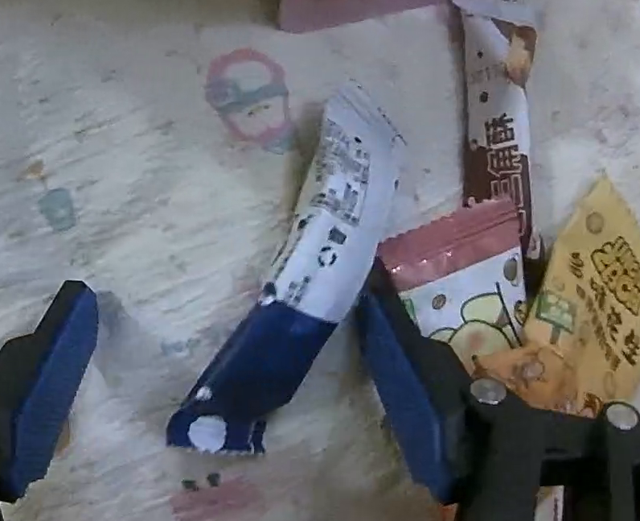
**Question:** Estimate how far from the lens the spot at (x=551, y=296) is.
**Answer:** roughly 4.8 inches

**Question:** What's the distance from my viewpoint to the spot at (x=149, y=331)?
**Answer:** roughly 4.4 inches

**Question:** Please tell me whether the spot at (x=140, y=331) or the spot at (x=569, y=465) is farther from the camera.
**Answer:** the spot at (x=140, y=331)

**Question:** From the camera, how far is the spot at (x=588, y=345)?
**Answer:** roughly 4.8 inches

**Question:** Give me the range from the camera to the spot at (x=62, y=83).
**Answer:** roughly 4.0 inches

